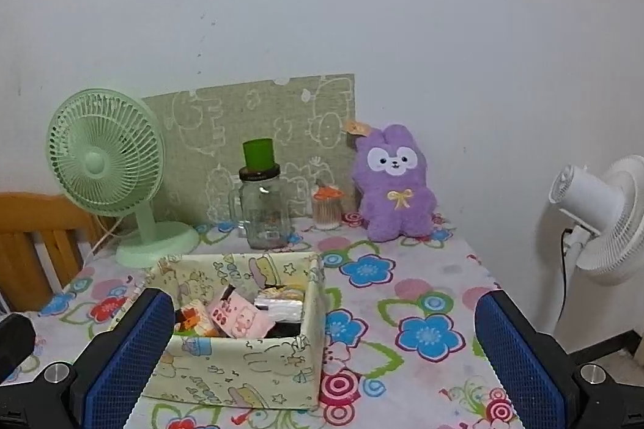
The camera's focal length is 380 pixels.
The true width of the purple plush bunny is 4.6 inches.
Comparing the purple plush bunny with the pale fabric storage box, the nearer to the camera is the pale fabric storage box.
